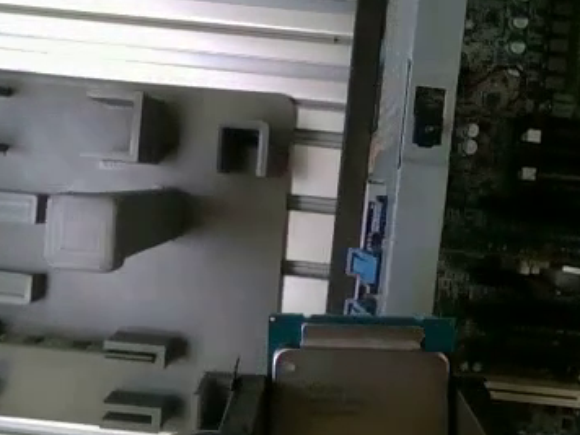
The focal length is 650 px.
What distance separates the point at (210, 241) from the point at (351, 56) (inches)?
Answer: About 5.3 inches.
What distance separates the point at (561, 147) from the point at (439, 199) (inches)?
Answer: About 6.9 inches.
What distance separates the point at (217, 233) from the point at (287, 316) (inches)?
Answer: About 9.0 inches.
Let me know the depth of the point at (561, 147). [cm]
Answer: Looks like 35.0 centimetres.
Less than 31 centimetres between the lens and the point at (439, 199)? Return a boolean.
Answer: true
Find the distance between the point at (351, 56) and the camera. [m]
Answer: The depth is 0.364 metres.
